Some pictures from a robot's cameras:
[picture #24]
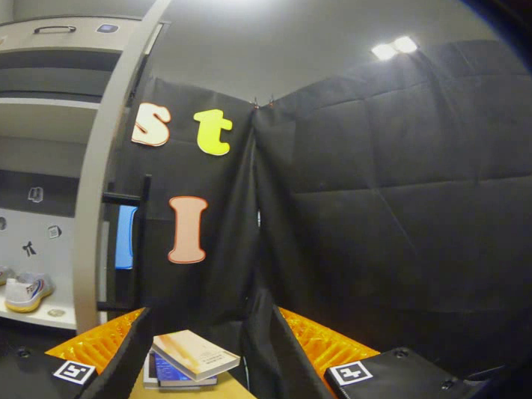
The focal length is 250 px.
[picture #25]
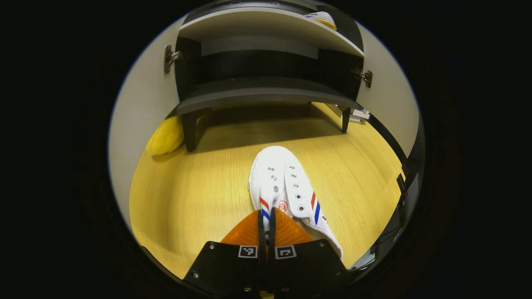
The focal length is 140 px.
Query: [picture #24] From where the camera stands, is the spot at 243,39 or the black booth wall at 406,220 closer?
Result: The black booth wall at 406,220.
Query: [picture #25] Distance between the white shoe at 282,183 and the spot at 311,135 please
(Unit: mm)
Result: Approx. 205 mm.
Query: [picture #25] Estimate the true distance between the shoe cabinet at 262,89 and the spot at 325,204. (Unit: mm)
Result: Approx. 257 mm.
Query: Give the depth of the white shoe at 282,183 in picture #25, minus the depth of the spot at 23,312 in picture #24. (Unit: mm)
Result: -34 mm.
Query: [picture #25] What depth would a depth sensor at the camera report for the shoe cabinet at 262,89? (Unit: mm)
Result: Approx. 221 mm.
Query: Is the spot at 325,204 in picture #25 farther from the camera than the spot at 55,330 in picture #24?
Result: No.
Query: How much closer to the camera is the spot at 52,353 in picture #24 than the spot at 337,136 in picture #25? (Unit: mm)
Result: 273 mm.
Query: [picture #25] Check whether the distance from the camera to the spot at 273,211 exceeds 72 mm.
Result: Yes.
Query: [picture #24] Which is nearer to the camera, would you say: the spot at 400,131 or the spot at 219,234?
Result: The spot at 400,131.
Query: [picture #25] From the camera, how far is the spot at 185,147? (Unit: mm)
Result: Approx. 268 mm.
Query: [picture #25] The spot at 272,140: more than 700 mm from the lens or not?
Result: No.
